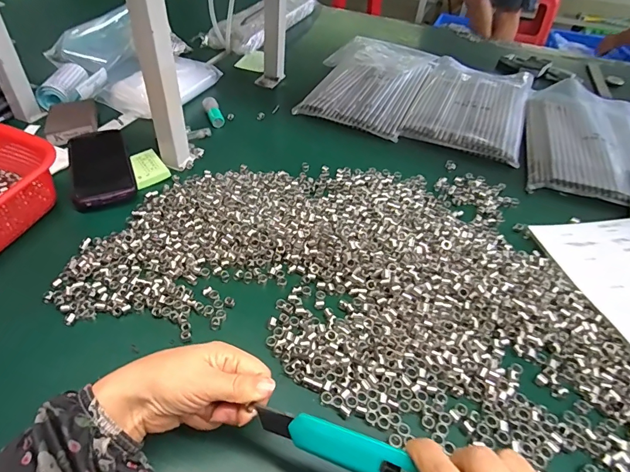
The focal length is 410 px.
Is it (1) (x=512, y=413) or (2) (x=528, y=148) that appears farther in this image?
(2) (x=528, y=148)

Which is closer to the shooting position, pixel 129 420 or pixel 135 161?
pixel 129 420

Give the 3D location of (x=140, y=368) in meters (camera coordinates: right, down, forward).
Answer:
(-0.123, 0.094, 0.280)

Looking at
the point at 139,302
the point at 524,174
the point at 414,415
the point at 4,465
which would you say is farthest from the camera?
the point at 524,174

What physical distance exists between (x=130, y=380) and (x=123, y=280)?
7.07 inches

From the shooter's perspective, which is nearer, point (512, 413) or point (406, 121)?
point (512, 413)

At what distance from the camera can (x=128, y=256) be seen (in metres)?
0.446

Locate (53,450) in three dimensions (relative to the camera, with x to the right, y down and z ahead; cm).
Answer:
(-16.4, 13.5, 24.4)

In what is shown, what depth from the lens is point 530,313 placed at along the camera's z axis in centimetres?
43.3

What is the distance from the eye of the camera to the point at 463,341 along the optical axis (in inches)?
16.21

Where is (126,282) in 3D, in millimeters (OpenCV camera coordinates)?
(-203, 50, 425)

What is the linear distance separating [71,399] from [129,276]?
7.26 inches

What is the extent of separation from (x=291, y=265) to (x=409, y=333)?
14.4cm

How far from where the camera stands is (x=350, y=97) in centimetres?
74.4

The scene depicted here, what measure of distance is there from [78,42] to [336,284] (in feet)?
2.470

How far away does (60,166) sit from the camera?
547 mm

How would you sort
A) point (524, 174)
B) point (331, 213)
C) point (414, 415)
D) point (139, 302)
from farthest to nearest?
1. point (524, 174)
2. point (331, 213)
3. point (139, 302)
4. point (414, 415)

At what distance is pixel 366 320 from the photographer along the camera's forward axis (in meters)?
0.411

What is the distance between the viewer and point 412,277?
0.443 metres

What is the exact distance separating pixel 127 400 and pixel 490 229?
0.458m

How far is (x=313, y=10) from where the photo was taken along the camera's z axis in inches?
44.51

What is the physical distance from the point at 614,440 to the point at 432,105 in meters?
0.560

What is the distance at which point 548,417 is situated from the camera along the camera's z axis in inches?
14.49
